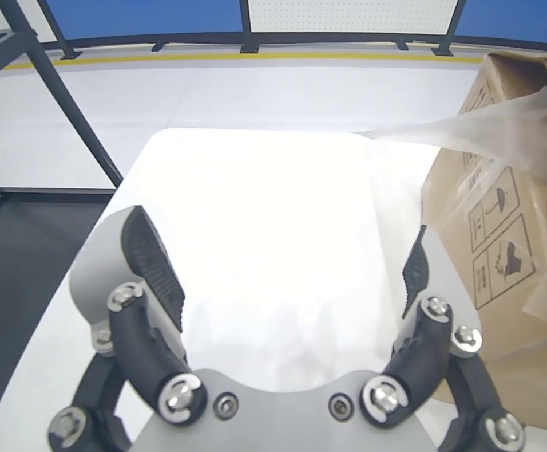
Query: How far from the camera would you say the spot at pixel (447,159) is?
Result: 27.4 centimetres
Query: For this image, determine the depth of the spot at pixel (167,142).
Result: 41.3 centimetres
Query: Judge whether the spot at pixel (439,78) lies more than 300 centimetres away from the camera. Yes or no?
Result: no
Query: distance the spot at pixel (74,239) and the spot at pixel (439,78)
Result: 208.3 centimetres
